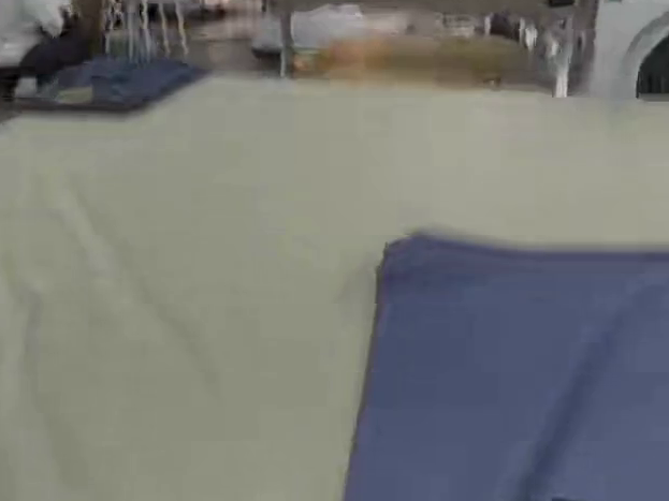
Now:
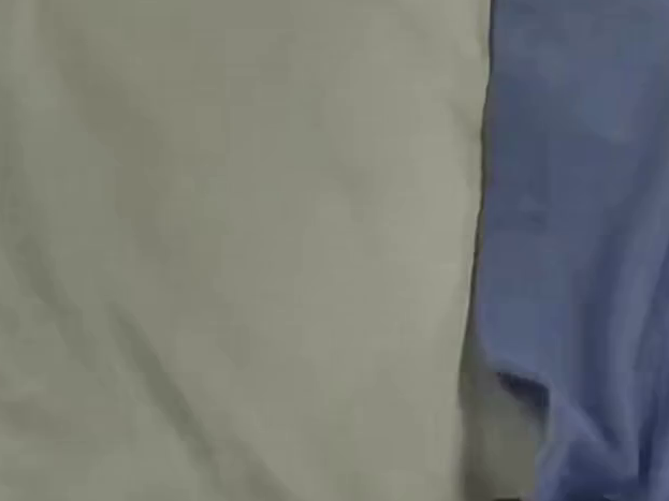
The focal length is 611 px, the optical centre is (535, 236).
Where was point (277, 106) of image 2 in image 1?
[194, 481]
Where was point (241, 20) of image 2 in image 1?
[173, 397]
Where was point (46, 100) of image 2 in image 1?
[28, 447]
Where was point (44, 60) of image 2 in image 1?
[26, 409]
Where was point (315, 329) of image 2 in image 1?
out of view
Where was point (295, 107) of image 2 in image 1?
[207, 483]
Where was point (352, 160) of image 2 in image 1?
out of view
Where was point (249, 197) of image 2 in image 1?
out of view
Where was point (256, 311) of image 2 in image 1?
out of view
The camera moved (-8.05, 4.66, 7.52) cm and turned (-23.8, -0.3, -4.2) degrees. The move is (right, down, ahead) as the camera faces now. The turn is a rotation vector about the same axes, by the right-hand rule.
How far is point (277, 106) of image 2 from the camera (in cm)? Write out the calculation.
In image 1: (194, 481)
Lens distortion: too large to triangulate
Depth by eye ≈ 22.7 cm
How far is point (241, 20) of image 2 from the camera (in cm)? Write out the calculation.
In image 1: (173, 397)
Lens distortion: too large to triangulate
Depth by eye ≈ 25.9 cm
